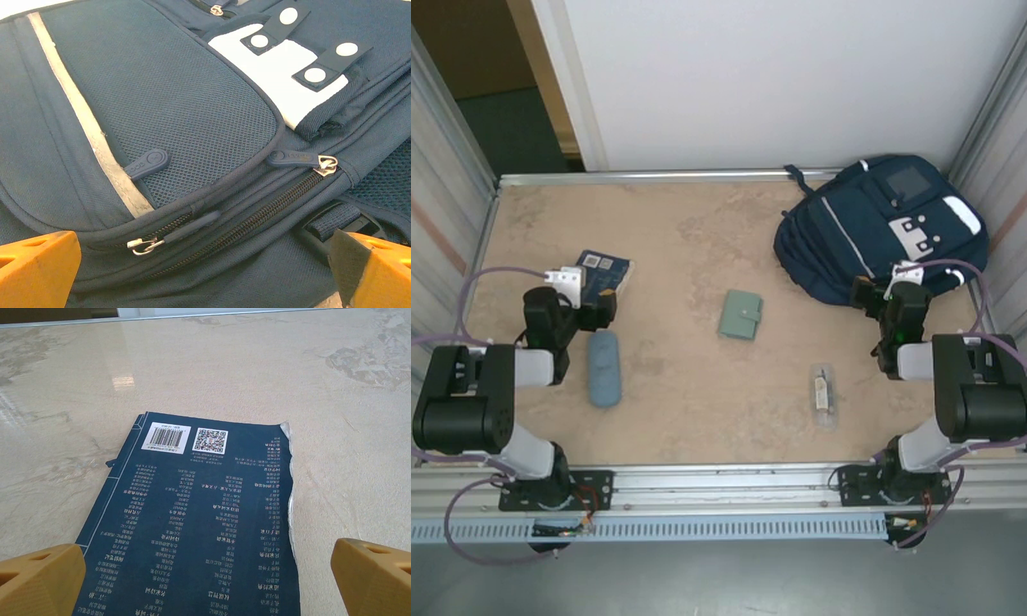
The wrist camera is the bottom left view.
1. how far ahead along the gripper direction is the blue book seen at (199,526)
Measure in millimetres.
56 millimetres.
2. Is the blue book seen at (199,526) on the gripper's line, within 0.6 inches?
No.
